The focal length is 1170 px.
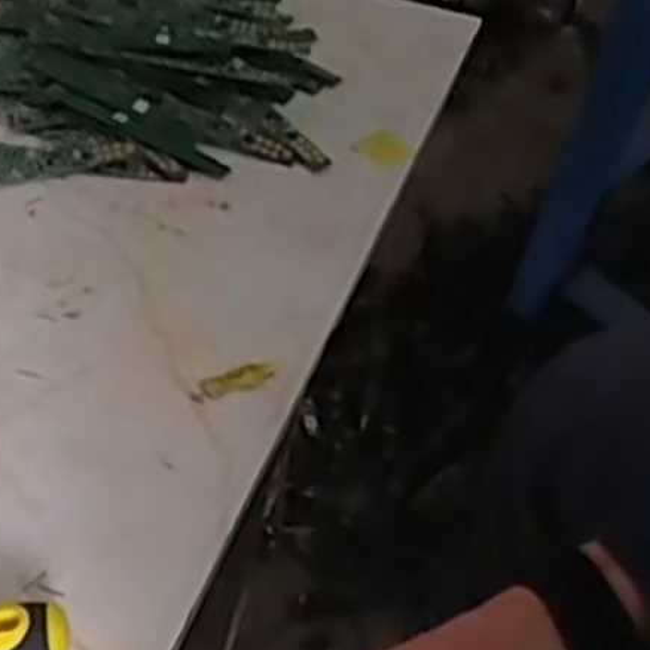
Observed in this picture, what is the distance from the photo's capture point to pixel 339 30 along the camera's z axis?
0.629 metres

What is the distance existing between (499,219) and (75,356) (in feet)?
2.325

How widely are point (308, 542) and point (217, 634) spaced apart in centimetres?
52.0

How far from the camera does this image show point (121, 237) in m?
0.522

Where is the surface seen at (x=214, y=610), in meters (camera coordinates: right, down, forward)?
(-0.038, 0.099, 0.404)

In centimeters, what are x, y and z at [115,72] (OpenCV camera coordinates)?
(-10.3, -12.4, 57.2)

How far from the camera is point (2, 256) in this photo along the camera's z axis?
504 mm

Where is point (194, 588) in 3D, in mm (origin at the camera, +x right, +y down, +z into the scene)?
(-45, 91, 402)

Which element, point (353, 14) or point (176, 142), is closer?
point (176, 142)

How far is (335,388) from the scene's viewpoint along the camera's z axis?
0.993 metres

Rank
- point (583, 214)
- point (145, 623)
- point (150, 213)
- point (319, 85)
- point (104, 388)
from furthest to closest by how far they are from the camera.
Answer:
point (583, 214)
point (319, 85)
point (150, 213)
point (104, 388)
point (145, 623)

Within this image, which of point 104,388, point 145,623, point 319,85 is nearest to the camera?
point 145,623

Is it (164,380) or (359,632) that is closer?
(164,380)

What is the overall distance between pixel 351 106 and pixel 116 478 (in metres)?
0.245

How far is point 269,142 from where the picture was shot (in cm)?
56.5

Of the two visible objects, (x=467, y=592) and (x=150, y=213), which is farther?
(x=467, y=592)

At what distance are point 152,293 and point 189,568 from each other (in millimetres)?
136

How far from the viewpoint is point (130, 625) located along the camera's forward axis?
38.7 centimetres

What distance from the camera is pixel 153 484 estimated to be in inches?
16.97

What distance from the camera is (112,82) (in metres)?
0.570

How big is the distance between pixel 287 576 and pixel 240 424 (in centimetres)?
46.6

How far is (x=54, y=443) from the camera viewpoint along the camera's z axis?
0.437 meters

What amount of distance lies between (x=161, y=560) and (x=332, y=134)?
9.67 inches
